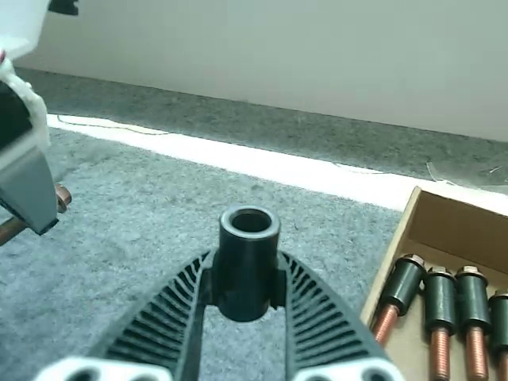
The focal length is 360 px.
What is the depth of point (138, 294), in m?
0.25
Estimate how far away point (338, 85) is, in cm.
44.8
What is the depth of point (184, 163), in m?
0.38
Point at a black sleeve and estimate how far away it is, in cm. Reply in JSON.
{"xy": [247, 261], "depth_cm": 11.0}
